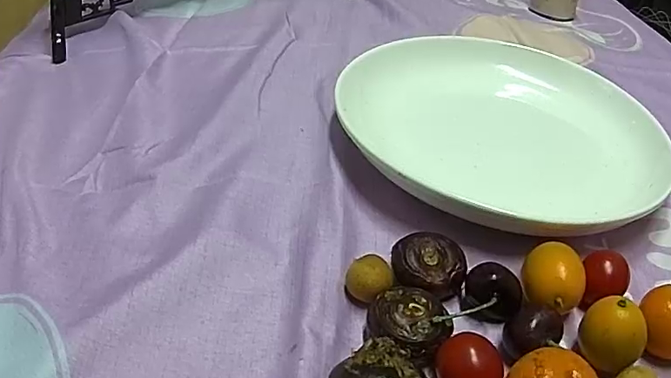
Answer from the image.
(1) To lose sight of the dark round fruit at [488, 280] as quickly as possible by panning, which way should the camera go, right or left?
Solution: Left
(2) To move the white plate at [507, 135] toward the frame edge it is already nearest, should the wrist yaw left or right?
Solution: Left
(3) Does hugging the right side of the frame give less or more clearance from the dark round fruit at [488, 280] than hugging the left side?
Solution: Less
